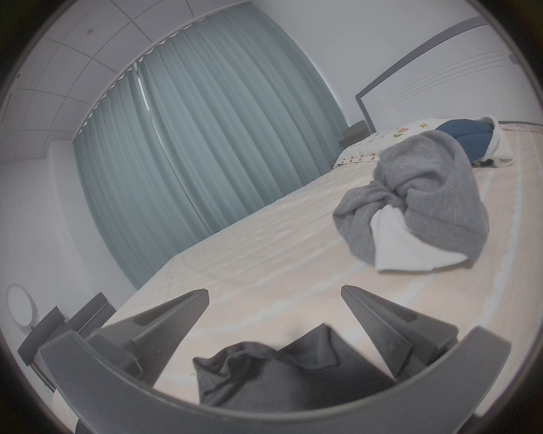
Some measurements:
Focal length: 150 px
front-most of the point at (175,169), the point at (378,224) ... the point at (378,224)
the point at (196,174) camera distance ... 1.3 m
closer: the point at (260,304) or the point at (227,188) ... the point at (260,304)
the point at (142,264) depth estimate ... 1.6 m
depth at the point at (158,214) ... 1.4 m
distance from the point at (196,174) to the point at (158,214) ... 0.7 m
